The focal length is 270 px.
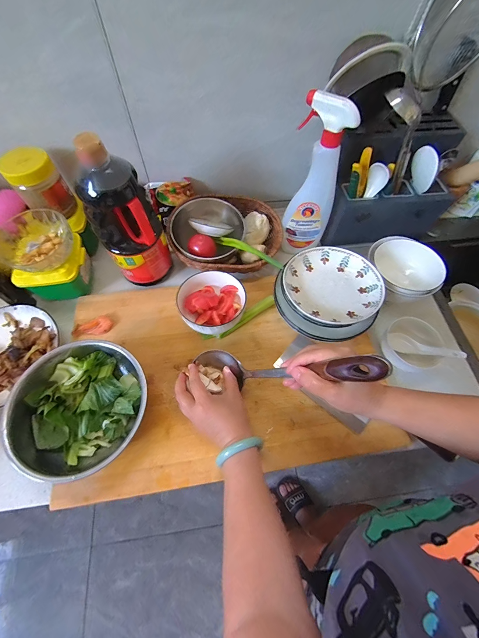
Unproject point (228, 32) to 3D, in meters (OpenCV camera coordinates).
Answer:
(-0.017, -0.436, 0.414)

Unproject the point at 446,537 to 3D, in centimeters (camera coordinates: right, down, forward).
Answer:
(15.9, 16.8, 20.9)

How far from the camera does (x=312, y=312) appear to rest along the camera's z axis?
0.497 m

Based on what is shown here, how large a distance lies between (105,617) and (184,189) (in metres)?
1.346

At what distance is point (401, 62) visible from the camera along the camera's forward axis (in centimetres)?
41.1

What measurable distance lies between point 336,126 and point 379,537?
0.505m

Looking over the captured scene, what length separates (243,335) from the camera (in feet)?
1.762

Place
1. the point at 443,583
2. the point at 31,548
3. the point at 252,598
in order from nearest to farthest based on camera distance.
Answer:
the point at 443,583
the point at 252,598
the point at 31,548

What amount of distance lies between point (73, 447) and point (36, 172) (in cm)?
47.4

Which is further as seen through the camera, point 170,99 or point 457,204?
point 457,204

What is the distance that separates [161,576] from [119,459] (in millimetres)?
880

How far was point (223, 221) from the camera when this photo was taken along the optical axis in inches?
23.39

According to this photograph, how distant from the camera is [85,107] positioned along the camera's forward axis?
0.481m

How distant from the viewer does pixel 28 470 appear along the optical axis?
36.3 centimetres

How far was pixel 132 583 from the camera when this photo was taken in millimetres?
945

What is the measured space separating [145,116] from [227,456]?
0.599 meters

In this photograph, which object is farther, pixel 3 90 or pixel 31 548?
pixel 31 548

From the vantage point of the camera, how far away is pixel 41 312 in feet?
1.754

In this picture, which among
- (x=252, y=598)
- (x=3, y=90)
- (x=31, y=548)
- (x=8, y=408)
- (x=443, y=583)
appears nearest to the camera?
(x=443, y=583)

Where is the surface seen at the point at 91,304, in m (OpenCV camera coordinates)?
(-0.301, -0.029, 0.553)

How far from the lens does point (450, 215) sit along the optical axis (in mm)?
740

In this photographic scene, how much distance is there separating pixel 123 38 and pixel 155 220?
0.257m

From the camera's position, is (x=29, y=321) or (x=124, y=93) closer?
(x=124, y=93)
